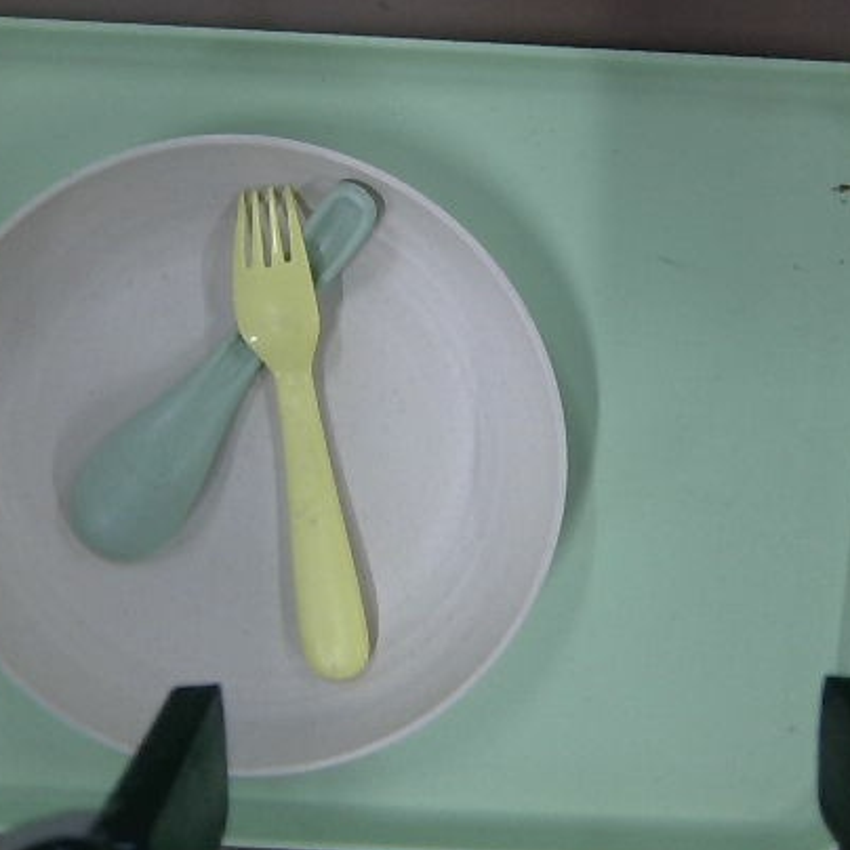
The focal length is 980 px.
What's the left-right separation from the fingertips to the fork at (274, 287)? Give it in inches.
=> Left: 2.5 in
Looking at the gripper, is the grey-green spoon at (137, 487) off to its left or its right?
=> Left
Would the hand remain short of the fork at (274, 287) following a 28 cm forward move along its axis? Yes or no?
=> No
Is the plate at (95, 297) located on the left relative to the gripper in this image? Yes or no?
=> Yes
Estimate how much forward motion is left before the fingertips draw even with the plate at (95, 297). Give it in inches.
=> Around 6.1 in
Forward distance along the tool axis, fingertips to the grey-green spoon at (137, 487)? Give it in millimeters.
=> Around 156 mm
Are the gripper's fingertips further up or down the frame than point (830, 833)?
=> Up
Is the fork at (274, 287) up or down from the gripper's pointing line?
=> Up
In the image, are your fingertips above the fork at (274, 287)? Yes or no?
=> No
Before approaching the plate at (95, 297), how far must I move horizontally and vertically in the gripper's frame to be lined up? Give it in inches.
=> Left: 4.9 in, up: 2.4 in
